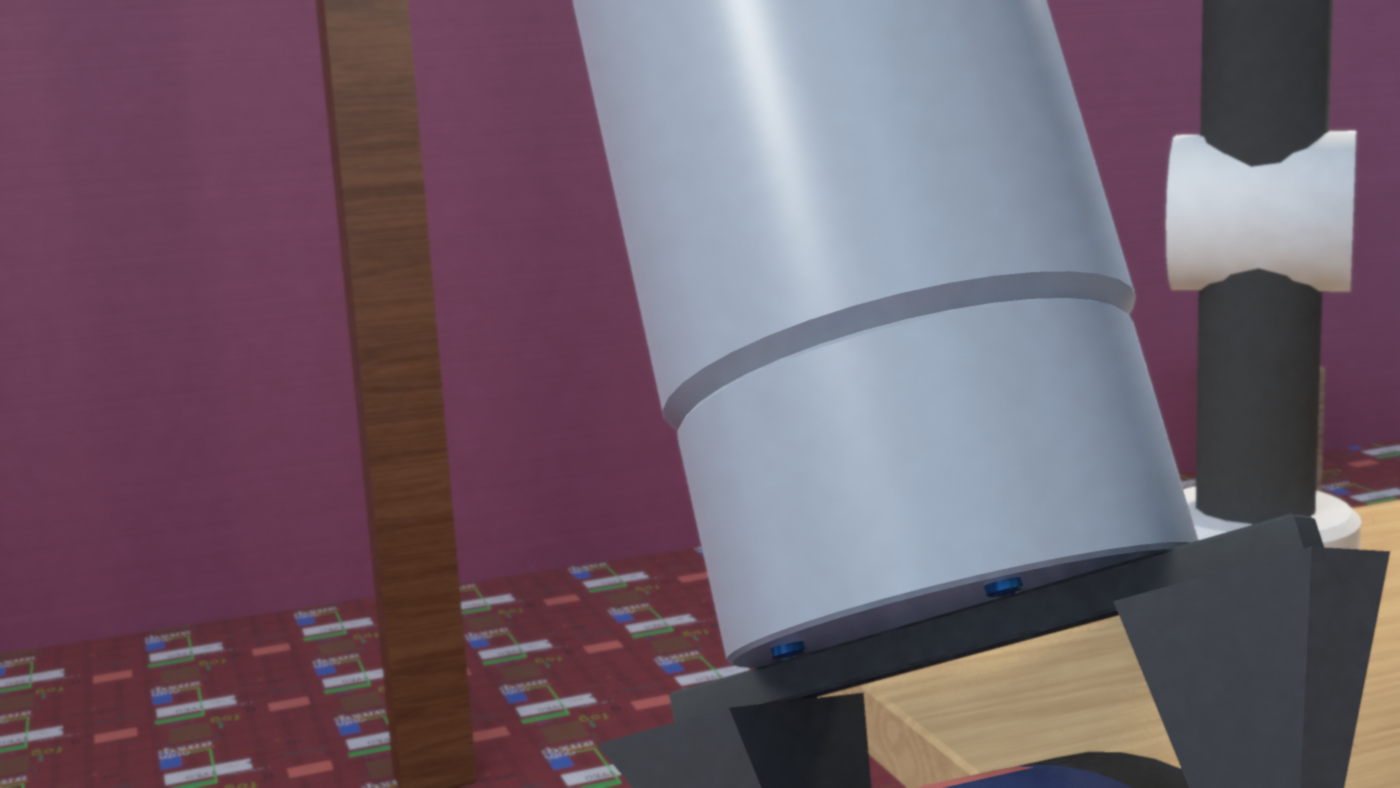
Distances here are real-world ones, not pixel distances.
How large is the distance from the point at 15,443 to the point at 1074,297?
2931 mm

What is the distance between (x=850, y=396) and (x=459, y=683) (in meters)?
2.142

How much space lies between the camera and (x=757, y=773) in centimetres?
23.9

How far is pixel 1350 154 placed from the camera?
65.9 centimetres

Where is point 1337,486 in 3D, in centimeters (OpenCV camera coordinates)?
(135.0, 19.6, 350.4)

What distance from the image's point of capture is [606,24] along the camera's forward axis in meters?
0.247

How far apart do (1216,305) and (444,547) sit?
167.0cm

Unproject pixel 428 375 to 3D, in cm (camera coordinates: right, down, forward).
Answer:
(-36.0, -2.5, 219.3)

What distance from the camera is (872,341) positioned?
21.6 cm

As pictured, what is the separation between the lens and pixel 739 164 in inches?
8.89

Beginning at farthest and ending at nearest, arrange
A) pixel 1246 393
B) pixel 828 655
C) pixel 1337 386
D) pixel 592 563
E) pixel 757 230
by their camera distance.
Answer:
pixel 1337 386, pixel 592 563, pixel 1246 393, pixel 828 655, pixel 757 230

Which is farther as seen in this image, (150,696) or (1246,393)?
(150,696)

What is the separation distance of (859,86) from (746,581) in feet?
0.225

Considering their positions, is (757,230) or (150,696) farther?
(150,696)

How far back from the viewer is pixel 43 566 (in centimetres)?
293.3

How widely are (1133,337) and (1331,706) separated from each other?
0.186ft

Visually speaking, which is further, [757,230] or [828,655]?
[828,655]

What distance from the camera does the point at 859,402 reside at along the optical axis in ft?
0.705

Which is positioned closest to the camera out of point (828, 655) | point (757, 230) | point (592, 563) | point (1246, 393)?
point (757, 230)

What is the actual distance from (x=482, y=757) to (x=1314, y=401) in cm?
188.6

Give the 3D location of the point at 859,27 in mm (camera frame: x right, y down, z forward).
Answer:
(22, -50, 225)

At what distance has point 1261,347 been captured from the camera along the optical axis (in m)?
0.684

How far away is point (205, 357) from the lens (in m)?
2.952
